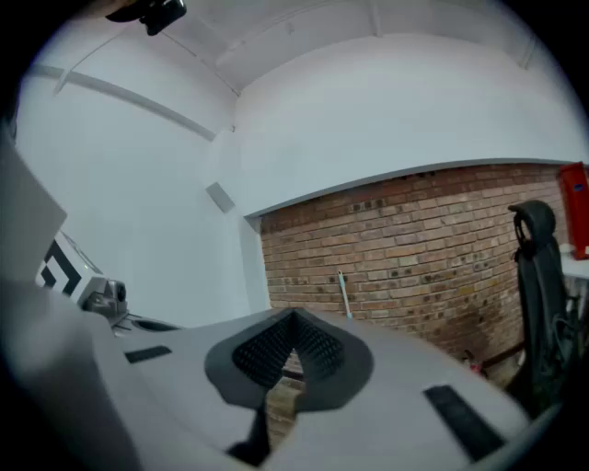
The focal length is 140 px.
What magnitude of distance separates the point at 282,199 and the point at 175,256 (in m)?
0.706

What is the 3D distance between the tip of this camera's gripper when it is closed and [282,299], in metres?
0.956

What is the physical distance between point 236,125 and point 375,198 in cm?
141.3

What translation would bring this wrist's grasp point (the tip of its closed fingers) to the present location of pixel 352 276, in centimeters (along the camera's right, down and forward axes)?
(34.3, 18.4, 65.8)

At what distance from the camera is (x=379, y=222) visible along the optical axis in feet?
2.354

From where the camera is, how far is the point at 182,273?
2.108 ft

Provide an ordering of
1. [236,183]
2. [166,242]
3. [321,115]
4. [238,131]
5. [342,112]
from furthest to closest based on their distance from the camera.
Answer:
1. [238,131]
2. [236,183]
3. [321,115]
4. [342,112]
5. [166,242]

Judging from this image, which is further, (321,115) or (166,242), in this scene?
(321,115)

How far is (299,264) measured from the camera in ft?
3.018

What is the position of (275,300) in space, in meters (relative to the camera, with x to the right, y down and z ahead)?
(-0.150, 0.485, 0.988)

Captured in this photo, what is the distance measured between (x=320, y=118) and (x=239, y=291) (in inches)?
49.91

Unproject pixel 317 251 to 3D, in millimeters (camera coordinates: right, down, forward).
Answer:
(142, 98, 869)

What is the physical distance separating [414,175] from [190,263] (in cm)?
140.7

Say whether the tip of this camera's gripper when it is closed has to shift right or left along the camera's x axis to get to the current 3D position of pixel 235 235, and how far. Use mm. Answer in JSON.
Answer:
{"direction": "left", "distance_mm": 410}

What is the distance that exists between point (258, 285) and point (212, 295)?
0.322 metres

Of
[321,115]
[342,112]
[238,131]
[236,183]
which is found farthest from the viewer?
[238,131]

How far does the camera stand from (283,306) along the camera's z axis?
95.6 cm

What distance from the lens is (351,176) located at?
25.66 inches

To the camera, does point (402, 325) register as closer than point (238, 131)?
Yes

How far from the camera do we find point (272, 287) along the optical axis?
1.002m

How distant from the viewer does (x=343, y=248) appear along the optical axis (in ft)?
2.622

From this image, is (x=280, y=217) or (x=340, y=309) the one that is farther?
(x=280, y=217)

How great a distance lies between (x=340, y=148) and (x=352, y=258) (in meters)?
0.631

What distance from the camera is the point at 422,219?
0.607 m

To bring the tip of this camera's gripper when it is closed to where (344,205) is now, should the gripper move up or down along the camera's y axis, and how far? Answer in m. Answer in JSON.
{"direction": "up", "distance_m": 0.239}

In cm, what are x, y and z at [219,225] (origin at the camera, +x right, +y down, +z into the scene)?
(-54.3, -7.3, 92.0)

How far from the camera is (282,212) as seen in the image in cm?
99.7
